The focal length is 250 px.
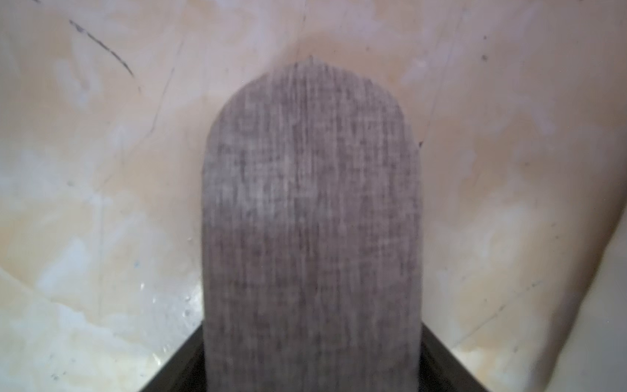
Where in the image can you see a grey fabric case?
(311, 222)

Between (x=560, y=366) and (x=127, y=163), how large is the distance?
6.98 inches

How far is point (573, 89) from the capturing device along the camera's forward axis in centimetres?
9.4

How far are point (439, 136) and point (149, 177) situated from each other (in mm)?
105

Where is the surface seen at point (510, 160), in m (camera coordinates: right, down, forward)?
(0.074, -0.012, 0.096)

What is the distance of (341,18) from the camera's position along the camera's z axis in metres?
0.084

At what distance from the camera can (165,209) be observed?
0.089m

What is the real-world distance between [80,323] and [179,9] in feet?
0.367

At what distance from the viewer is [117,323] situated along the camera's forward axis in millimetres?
93

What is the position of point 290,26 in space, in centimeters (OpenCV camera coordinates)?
(-0.8, -5.3, 8.3)

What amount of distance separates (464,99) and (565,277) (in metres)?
0.080

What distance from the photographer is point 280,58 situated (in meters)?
0.084

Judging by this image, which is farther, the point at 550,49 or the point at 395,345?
the point at 550,49

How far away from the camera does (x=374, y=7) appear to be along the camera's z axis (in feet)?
0.276

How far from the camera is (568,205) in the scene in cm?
10.0

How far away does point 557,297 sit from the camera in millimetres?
106
